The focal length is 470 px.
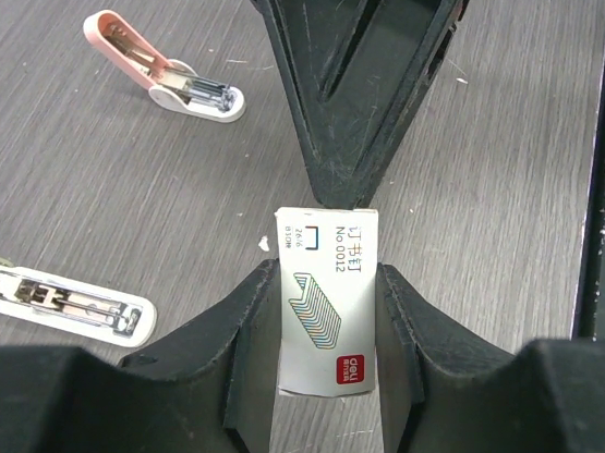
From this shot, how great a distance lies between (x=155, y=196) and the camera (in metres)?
0.327

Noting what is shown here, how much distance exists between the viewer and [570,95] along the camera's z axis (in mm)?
320

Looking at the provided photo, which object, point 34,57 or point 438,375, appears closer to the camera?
point 438,375

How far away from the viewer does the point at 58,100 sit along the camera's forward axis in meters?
0.370

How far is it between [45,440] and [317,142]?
4.81 inches

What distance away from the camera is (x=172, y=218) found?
319mm

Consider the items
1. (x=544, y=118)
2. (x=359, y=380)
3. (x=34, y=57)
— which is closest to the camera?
(x=359, y=380)

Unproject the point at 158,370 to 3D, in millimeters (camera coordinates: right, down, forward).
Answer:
(-21, 21, 70)

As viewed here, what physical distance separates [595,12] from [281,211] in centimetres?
35.1

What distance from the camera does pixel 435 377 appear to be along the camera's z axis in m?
0.055

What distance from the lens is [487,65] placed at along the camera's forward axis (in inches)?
13.25

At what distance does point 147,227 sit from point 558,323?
26.3cm

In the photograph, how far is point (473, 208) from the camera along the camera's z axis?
296 mm

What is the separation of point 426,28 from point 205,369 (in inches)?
4.53

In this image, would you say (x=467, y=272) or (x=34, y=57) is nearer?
(x=467, y=272)

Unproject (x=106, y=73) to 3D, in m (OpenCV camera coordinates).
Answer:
(-0.153, -0.120, 0.376)

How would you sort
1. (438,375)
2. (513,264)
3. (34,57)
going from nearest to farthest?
1. (438,375)
2. (513,264)
3. (34,57)

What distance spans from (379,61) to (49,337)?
0.266 m

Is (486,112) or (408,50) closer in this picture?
(408,50)

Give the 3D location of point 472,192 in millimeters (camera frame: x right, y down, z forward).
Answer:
(111, -22, 300)

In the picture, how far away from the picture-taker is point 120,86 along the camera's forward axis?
0.369 metres

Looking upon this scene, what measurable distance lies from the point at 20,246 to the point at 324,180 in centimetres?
26.6

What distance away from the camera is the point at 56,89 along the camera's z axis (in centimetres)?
37.5
